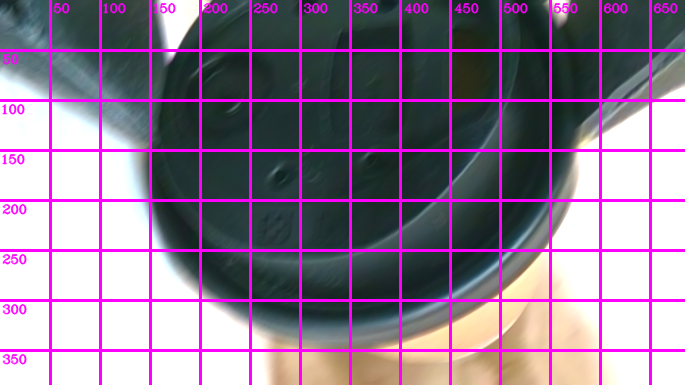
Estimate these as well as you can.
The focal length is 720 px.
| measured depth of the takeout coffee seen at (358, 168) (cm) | 12 |
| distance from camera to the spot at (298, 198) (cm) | 12 |
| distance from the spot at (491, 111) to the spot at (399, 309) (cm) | 4 |
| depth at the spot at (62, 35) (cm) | 10 |
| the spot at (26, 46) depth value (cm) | 10 |
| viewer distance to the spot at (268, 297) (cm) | 13 |
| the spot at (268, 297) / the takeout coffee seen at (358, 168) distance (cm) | 3 |
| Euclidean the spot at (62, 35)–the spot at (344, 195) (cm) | 5 |
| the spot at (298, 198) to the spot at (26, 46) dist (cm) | 5 |
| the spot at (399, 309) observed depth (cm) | 12 |
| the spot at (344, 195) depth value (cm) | 12 |
